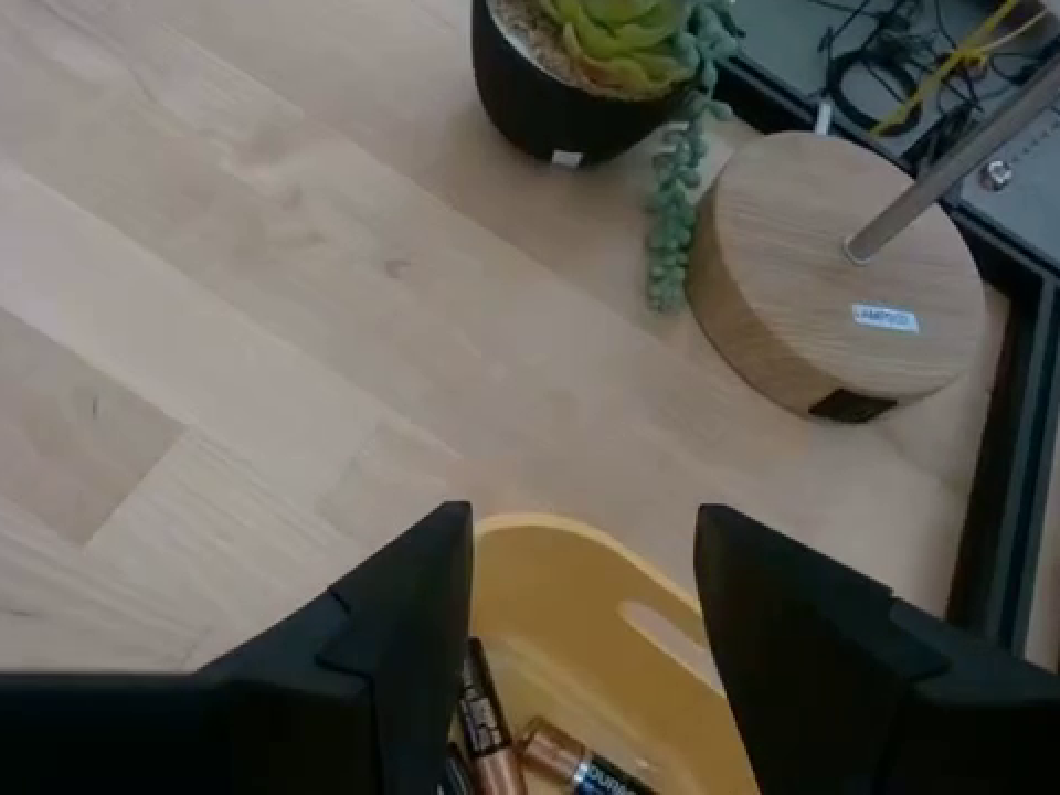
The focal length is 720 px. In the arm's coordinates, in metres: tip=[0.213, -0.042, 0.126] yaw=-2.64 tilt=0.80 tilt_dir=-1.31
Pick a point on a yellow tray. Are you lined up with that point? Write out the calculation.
Yellow tray: pixel (588, 626)
Where the gripper would land, going straight down: (451, 626)
Offset right in the picture: about 0.035 m
Offset up in the picture: about -0.003 m
Picture right, in the arm's axes = (cos(yaw), sin(yaw)) = (cos(-2.64), sin(-2.64)) = (-0.877, -0.481)
Picture up, in the arm's axes = (-sin(yaw), cos(yaw)) = (0.481, -0.877)
Move = offset right * picture right + offset up * picture up = 0.035 * (-0.877, -0.481) + (-0.003) * (0.481, -0.877) = (-0.032, -0.014) m
New position = tip + move = (0.213, -0.042) + (-0.032, -0.014) = (0.181, -0.056) m
Length of the move = sqrt((-0.032)^2 + (-0.014)^2) = 0.035 m
Lined up (within 0.02 m)? 0.035 >= 0.02, so no
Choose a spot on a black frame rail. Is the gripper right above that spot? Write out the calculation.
Black frame rail: pixel (1054, 294)
Where the gripper would land, going straight down: (451, 626)
Offset right in the picture: about 0.307 m
Offset up in the picture: about 0.171 m
Picture right, in the arm's axes = (cos(yaw), sin(yaw)) = (cos(-2.64), sin(-2.64)) = (-0.877, -0.481)
Picture up, in the arm's axes = (-sin(yaw), cos(yaw)) = (0.481, -0.877)
Move = offset right * picture right + offset up * picture up = 0.307 * (-0.877, -0.481) + 0.171 * (0.481, -0.877) = (-0.187, -0.298) m
New position = tip + move = (0.213, -0.042) + (-0.187, -0.298) = (0.026, -0.340) m
Length of the move = sqrt((-0.187)^2 + (-0.298)^2) = 0.352 m
Lined up (within 0.02 m)? 0.352 >= 0.02, so no
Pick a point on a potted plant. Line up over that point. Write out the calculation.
Potted plant: pixel (592, 67)
Where the gripper would land, going straight down: (451, 626)
Offset right in the picture: about 0.035 m
Offset up in the picture: about 0.192 m
Picture right, in the arm's axes = (cos(yaw), sin(yaw)) = (cos(-2.64), sin(-2.64)) = (-0.877, -0.481)
Picture up, in the arm's axes = (-sin(yaw), cos(yaw)) = (0.481, -0.877)
Move = offset right * picture right + offset up * picture up = 0.035 * (-0.877, -0.481) + 0.192 * (0.481, -0.877) = (0.062, -0.185) m
New position = tip + move = (0.213, -0.042) + (0.062, -0.185) = (0.275, -0.227) m
Length of the move = sqrt(0.062^2 + (-0.185)^2) = 0.195 m
Lined up already (within 0.02 m)? 0.195 >= 0.02, so no
